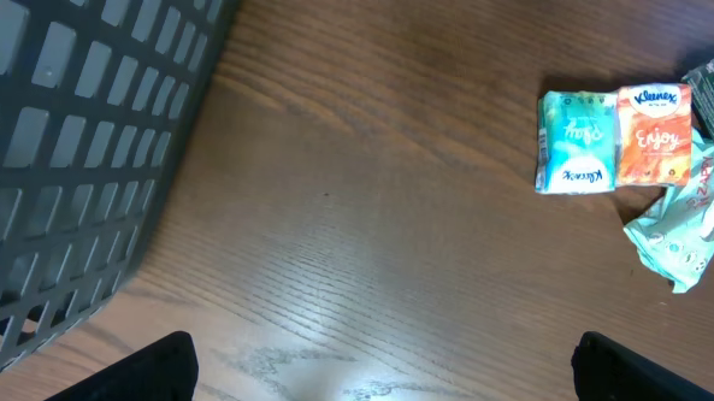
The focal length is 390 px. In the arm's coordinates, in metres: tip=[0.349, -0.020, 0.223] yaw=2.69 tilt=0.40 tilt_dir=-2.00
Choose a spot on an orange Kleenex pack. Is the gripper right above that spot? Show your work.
Orange Kleenex pack: at (651, 104)
Where the gripper would land: (382, 241)
Error right in the image: about 0.193 m
Error up in the image: about 0.108 m
Image right, in the arm's axes = (cos(yaw), sin(yaw)) = (cos(2.69), sin(2.69)) = (-0.900, 0.436)
Image up, in the arm's axes = (-sin(yaw), cos(yaw)) = (-0.436, -0.900)
Move = error right * image right + error up * image up = 0.193 * (-0.900, 0.436) + 0.108 * (-0.436, -0.900) = (-0.221, -0.013) m
Goal = tip + move = (0.349, -0.020) + (-0.221, -0.013) = (0.128, -0.033) m
Length of the move = sqrt((-0.221)^2 + (-0.013)^2) = 0.221 m
Lined up (within 0.02 m)? 0.221 >= 0.02, so no
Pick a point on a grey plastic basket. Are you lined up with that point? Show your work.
Grey plastic basket: at (104, 64)
Where the gripper would land: (382, 241)
Error right in the image: about -0.134 m
Error up in the image: about 0.100 m
Image right, in the arm's axes = (cos(yaw), sin(yaw)) = (cos(2.69), sin(2.69)) = (-0.900, 0.436)
Image up, in the arm's axes = (-sin(yaw), cos(yaw)) = (-0.436, -0.900)
Move = error right * image right + error up * image up = -0.134 * (-0.900, 0.436) + 0.100 * (-0.436, -0.900) = (0.077, -0.148) m
Goal = tip + move = (0.349, -0.020) + (0.077, -0.148) = (0.426, -0.168) m
Length of the move = sqrt(0.077^2 + (-0.148)^2) = 0.167 m
Lined up (within 0.02 m)? 0.167 >= 0.02, so no
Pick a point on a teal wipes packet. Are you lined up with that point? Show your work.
Teal wipes packet: at (679, 230)
Where the gripper would land: (382, 241)
Error right in the image: about 0.217 m
Error up in the image: about 0.016 m
Image right, in the arm's axes = (cos(yaw), sin(yaw)) = (cos(2.69), sin(2.69)) = (-0.900, 0.436)
Image up, in the arm's axes = (-sin(yaw), cos(yaw)) = (-0.436, -0.900)
Move = error right * image right + error up * image up = 0.217 * (-0.900, 0.436) + 0.016 * (-0.436, -0.900) = (-0.202, 0.080) m
Goal = tip + move = (0.349, -0.020) + (-0.202, 0.080) = (0.147, 0.060) m
Length of the move = sqrt((-0.202)^2 + 0.080^2) = 0.217 m
Lined up (within 0.02 m)? 0.217 >= 0.02, so no
